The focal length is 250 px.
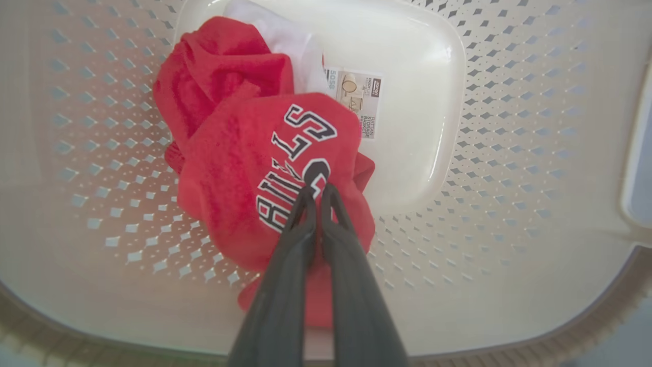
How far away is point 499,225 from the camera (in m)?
0.176

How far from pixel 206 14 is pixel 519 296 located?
0.299 metres

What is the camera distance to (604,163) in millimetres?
131

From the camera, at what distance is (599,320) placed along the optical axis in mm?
105

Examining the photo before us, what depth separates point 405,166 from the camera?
0.256 metres

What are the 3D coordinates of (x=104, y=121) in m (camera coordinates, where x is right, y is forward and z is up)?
(-0.134, 0.150, 0.034)

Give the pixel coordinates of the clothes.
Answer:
[239,153]

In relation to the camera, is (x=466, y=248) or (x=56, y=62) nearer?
(x=56, y=62)

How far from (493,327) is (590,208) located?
0.089m

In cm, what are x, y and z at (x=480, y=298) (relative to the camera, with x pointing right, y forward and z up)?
(8.7, 13.7, -6.7)

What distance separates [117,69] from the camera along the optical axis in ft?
0.497

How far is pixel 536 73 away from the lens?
16.9 centimetres

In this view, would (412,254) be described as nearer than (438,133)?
Yes

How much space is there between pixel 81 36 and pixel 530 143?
0.282 m

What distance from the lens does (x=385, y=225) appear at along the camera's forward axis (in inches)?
8.85

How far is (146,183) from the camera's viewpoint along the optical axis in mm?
169

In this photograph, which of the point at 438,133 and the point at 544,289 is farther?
the point at 438,133

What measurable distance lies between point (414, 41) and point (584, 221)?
192 millimetres
